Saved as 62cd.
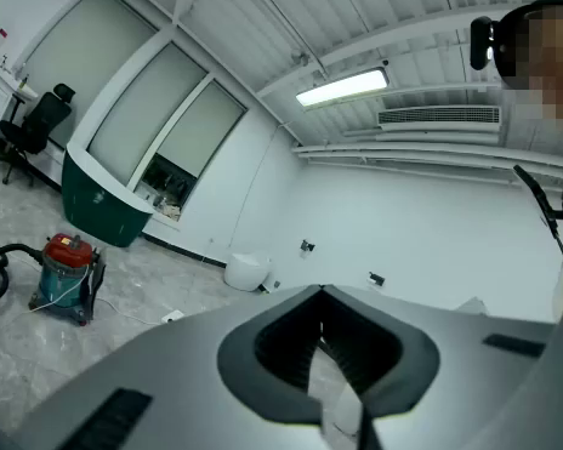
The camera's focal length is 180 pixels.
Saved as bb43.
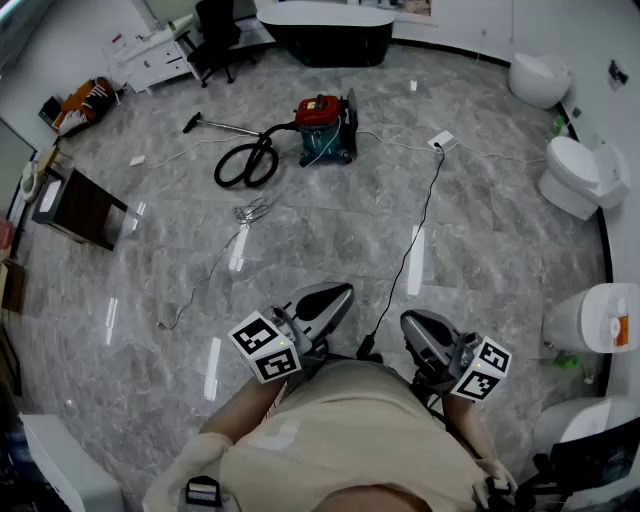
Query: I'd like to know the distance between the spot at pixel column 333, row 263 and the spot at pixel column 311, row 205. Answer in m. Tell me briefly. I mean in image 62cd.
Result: Just about 1.08 m.
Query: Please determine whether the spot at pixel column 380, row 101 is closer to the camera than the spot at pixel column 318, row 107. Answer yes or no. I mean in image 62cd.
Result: yes
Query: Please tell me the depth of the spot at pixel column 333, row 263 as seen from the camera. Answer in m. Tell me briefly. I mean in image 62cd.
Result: Roughly 2.35 m from the viewpoint.
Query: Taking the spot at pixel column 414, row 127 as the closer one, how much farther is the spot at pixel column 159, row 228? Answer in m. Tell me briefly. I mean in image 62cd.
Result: Roughly 1.10 m.
